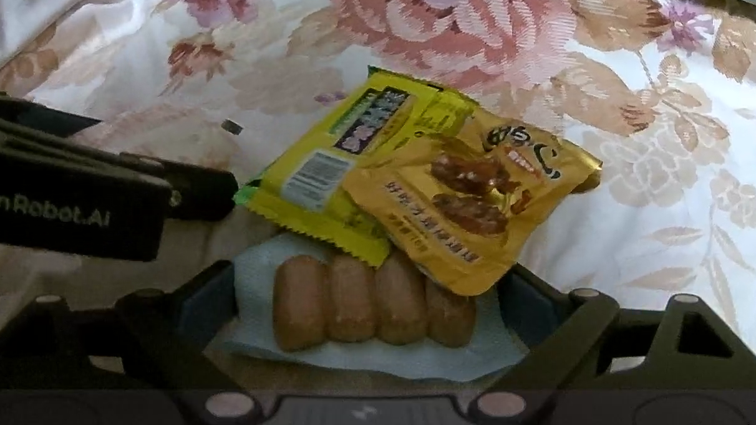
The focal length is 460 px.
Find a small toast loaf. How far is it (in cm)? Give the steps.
Pixel: (298, 290)
Edge pixels: (272, 303), (328, 303)
Size in the image = 328 - 272 = 56 px
True size ≈ 1.5 cm
Depth = focal length · true size / size in the image = 460 · 1.5 / 56 = 12.3 cm
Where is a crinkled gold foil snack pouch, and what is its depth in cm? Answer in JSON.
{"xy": [461, 200], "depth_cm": 15.6}
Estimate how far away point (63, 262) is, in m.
0.14
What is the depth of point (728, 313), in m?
0.13
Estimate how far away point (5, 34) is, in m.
0.23
